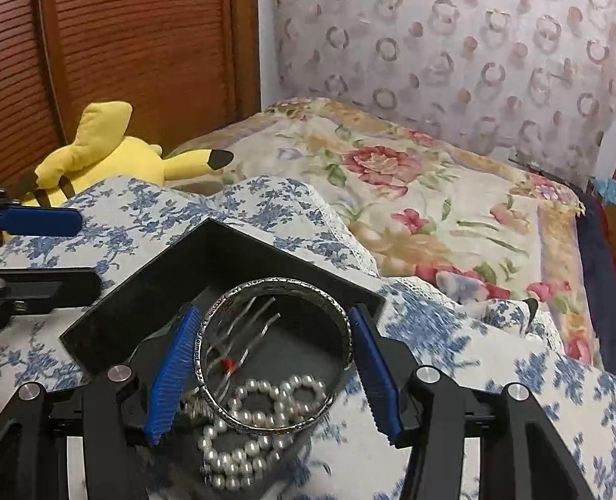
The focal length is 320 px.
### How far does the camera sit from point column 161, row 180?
61.6 cm

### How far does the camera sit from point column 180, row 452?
14.4 cm

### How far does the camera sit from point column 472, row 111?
158.4 cm

